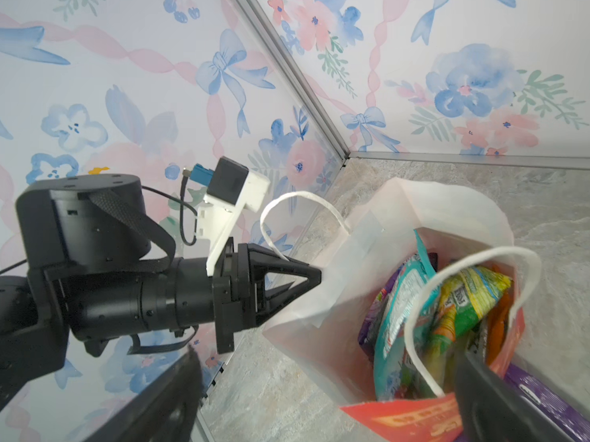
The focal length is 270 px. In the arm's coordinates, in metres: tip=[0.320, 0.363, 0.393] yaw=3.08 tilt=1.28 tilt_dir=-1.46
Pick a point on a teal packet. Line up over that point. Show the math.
Teal packet: pixel (393, 372)
Spot straight below the gripper: below the image
Gap right in the image: about -0.034 m
Gap up in the image: about 0.044 m
Image right, in the arm's axes = (cos(yaw), sin(yaw)) = (cos(3.08), sin(3.08)) = (-0.998, 0.062)
Image up, in the arm's axes = (-sin(yaw), cos(yaw)) = (-0.062, -0.998)
Move = gap right * image right + gap up * image up = -0.034 * (-0.998, 0.062) + 0.044 * (-0.062, -0.998) = (0.031, -0.046) m
New position = tip + move = (0.320, 0.363) + (0.031, -0.046) = (0.351, 0.317) m
Distance to move = sqrt(0.031^2 + (-0.046)^2) = 0.055 m
Already lined up (within 0.02 m)? 0.055 >= 0.02, so no
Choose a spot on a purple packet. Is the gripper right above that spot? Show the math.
Purple packet: pixel (589, 437)
Spot straight below the gripper: below the image
Gap right in the image: about 0.110 m
Gap up in the image: about 0.006 m
Image right, in the arm's axes = (cos(yaw), sin(yaw)) = (cos(3.08), sin(3.08)) = (-0.998, 0.062)
Image up, in the arm's axes = (-sin(yaw), cos(yaw)) = (-0.062, -0.998)
Move = gap right * image right + gap up * image up = 0.110 * (-0.998, 0.062) + 0.006 * (-0.062, -0.998) = (-0.110, 0.001) m
New position = tip + move = (0.320, 0.363) + (-0.110, 0.001) = (0.210, 0.364) m
Distance to move = sqrt((-0.110)^2 + 0.001^2) = 0.110 m
Lined up (within 0.02 m)? 0.110 >= 0.02, so no
